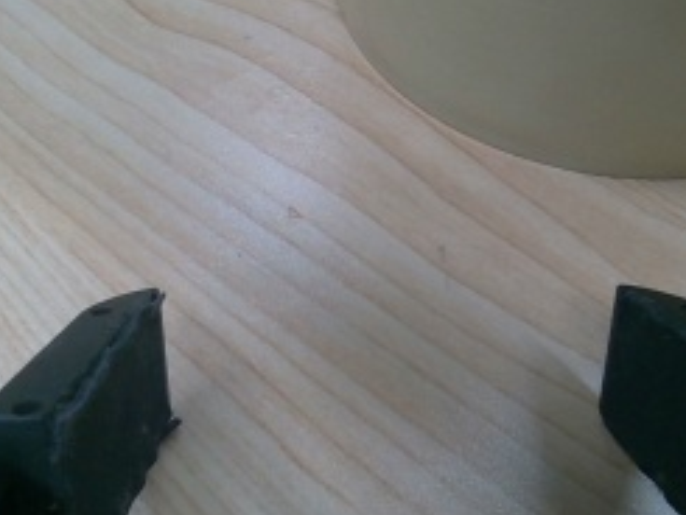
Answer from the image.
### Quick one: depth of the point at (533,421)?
around 10.1 centimetres

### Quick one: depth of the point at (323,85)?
around 14.3 centimetres

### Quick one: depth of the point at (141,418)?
around 7.6 centimetres

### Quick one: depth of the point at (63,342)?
around 7.0 centimetres

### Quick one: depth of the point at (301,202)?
around 12.5 centimetres

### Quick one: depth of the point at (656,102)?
around 11.2 centimetres

